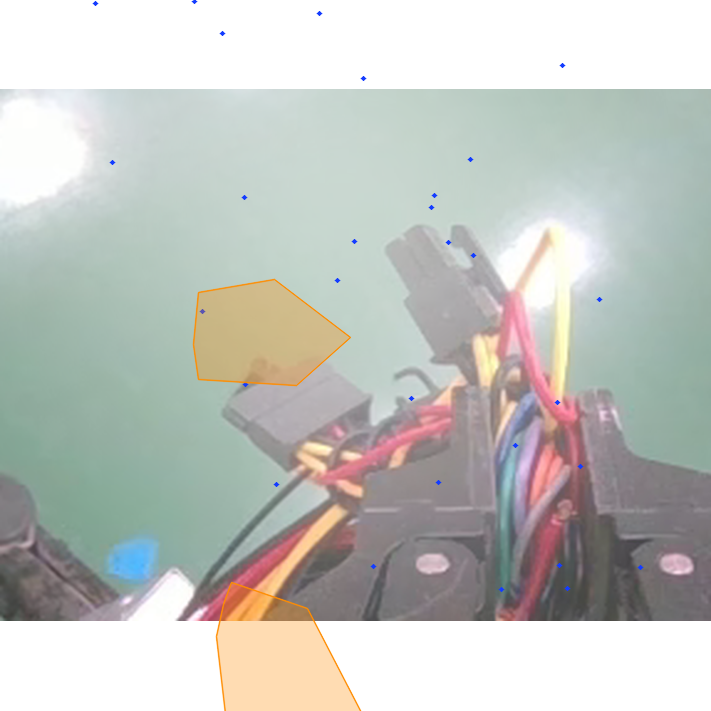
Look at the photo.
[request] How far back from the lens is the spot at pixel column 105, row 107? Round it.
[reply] In this image, the depth of the spot at pixel column 105, row 107 is roughly 1.7 metres.
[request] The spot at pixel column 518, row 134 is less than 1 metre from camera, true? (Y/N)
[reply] N.
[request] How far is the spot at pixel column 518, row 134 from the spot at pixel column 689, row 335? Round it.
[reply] A straight line from the spot at pixel column 518, row 134 to the spot at pixel column 689, row 335 would be 0.6 metres long.
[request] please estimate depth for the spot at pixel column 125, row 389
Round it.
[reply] Measured from the camera, the spot at pixel column 125, row 389 is 1.5 metres away.
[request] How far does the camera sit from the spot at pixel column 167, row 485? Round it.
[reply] In this image, the depth of the spot at pixel column 167, row 485 is roughly 1.5 metres.
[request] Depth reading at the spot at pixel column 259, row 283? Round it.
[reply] The photo places the spot at pixel column 259, row 283 at a depth of 1.7 metres.
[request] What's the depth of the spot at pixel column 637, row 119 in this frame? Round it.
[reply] The z-distance from the camera to the spot at pixel column 637, row 119 is 2.7 metres.
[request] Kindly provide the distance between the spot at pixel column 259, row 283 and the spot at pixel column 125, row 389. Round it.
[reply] The straight-line distance between the spot at pixel column 259, row 283 and the spot at pixel column 125, row 389 is 0.3 metres.
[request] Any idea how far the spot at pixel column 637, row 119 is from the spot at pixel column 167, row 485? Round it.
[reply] The vector from the spot at pixel column 637, row 119 to the spot at pixel column 167, row 485 has a length of 1.7 metres.
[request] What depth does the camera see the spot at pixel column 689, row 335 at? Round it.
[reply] Judging by eye, the spot at pixel column 689, row 335 is 2.4 metres from the camera.
